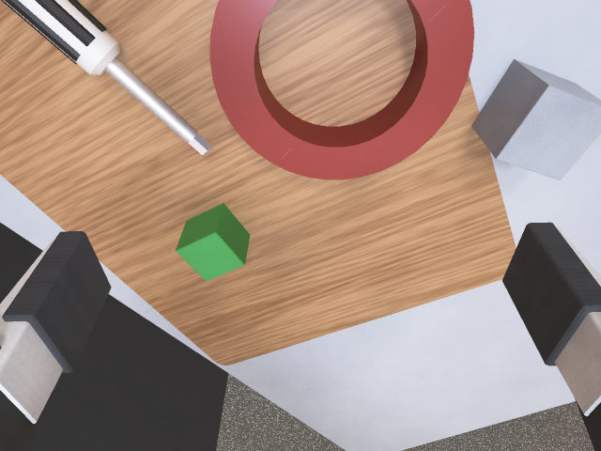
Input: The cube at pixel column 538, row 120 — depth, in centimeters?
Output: About 18 cm.
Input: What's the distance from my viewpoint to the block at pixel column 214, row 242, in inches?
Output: About 9 in.
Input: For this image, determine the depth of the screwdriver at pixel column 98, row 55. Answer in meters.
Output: About 0.18 m.
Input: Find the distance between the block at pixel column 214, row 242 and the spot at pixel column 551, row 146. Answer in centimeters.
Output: About 18 cm.
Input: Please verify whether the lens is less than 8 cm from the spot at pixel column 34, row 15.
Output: No.
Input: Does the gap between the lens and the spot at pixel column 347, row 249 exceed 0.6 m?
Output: No.
